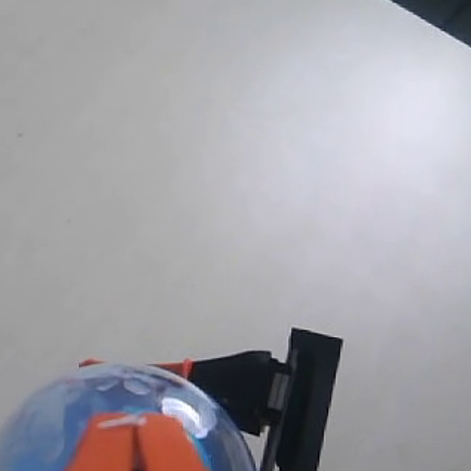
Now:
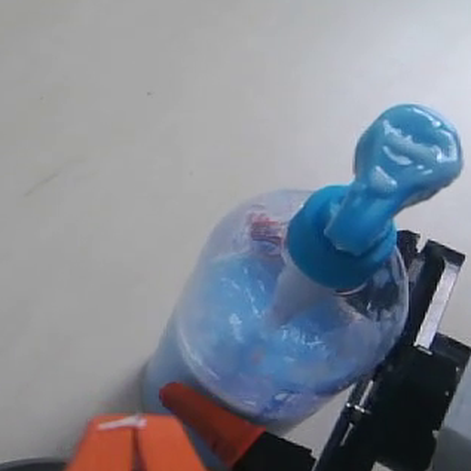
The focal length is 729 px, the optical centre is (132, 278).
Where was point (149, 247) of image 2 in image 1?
[29, 293]
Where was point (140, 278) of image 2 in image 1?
[19, 329]
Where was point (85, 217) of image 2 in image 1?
out of view
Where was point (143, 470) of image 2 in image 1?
on the gripper
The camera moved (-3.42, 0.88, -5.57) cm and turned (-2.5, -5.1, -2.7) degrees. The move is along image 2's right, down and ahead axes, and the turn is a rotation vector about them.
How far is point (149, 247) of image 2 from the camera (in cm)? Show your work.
Match in image 1: (29, 293)
Lens distortion: small
With the camera's turn undone = (29, 293) rotated by (2.5, 5.1, 2.7) degrees = (95, 258)
Shift in x = 95 - 149 = -54 px
Pixels from centre = 95 - 132 = -37 px
Depth = (focal length * move right - pixels from centre * move ahead) / shift = (729 * (-3.42) - (-37) * (-5.57)) / (-54) = (-2493.18 - 206.09) / (-54) = -2699.27 / (-54) = 50.0 cm
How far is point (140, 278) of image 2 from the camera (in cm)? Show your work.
Match in image 1: (19, 329)
Lens distortion: small
With the camera's turn undone = (19, 329) rotated by (2.5, 5.1, 2.7) degrees = (83, 293)
Shift in x = 83 - 140 = -57 px
Pixels from centre = 83 - 132 = -49 px
Depth = (focal length * move right - pixels from centre * move ahead) / shift = (729 * (-3.42) - (-49) * (-5.57)) / (-57) = (-2493.18 - 272.93) / (-57) = -2766.11 / (-57) = 48.5 cm
